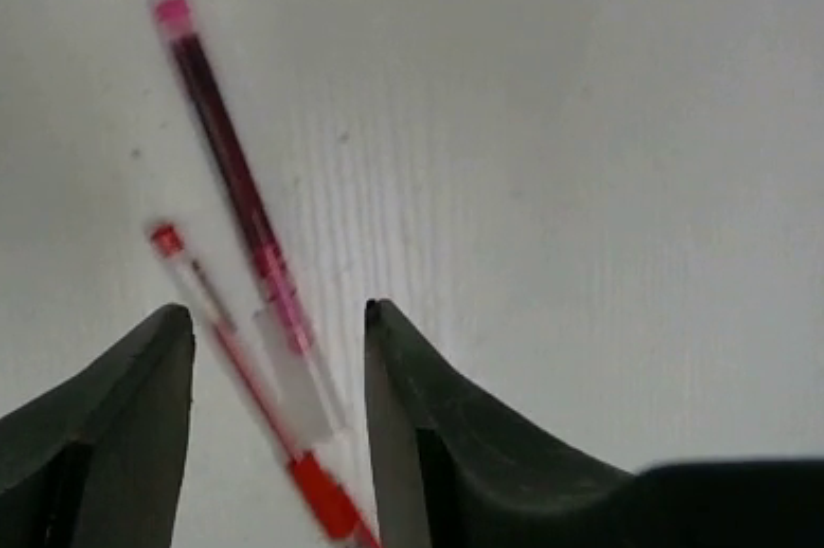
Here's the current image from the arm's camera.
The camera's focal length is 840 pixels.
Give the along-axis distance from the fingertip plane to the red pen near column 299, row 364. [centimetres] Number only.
5.0
